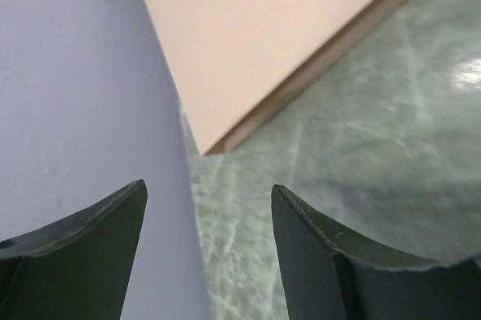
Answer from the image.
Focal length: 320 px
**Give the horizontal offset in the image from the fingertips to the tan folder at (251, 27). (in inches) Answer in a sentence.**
Measured sideways from the fingers, the position of the tan folder at (251, 27) is 0.8 in right.

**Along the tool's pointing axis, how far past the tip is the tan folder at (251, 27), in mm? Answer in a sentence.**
In the gripper's forward direction, the gap from the tips to the tan folder at (251, 27) measures 72 mm.

